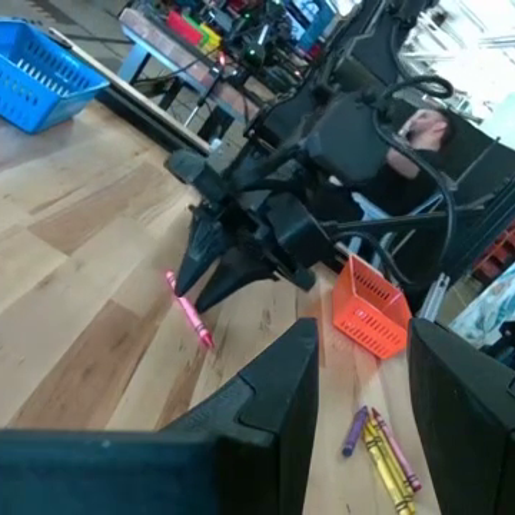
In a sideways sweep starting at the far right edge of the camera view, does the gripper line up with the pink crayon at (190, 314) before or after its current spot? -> after
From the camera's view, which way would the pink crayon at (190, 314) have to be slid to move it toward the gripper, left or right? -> right
